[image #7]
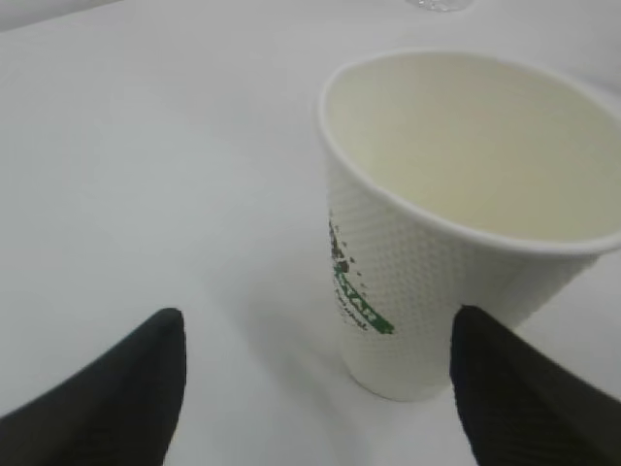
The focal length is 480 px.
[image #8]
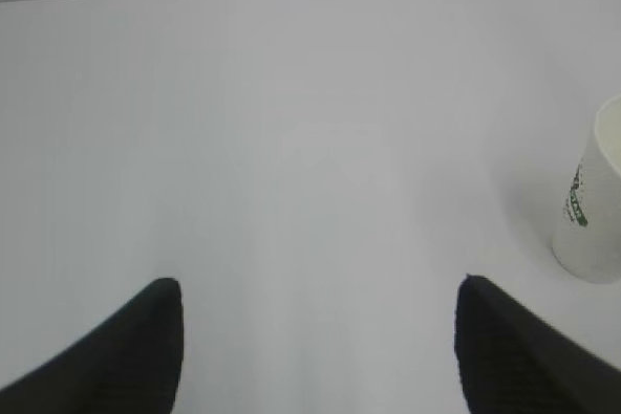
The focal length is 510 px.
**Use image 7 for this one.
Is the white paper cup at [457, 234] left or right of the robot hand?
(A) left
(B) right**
B

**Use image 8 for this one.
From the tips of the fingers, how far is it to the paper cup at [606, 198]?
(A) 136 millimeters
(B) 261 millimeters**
B

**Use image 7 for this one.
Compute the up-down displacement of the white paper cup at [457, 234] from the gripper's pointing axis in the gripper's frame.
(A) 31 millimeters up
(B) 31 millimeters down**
A

